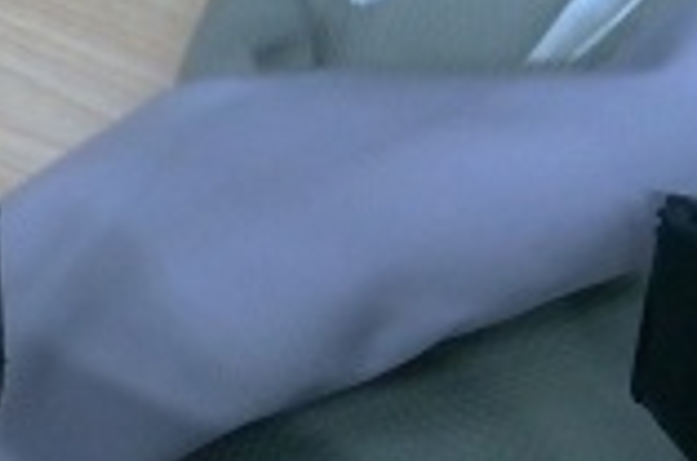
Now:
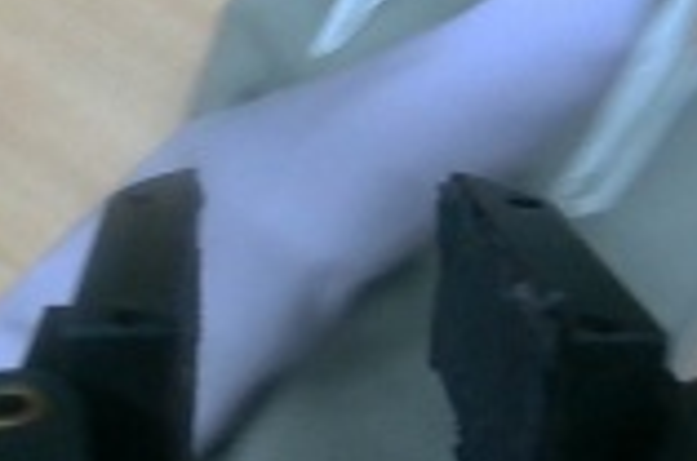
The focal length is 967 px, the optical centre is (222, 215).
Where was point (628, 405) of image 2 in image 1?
on the gripper
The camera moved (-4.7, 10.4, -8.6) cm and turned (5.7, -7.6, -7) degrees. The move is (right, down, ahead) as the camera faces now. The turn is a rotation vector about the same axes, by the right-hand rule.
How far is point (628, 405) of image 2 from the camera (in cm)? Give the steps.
Match in image 1: it moves with the camera, so can't triangulate
Estimated depth ≈ 7.5 cm
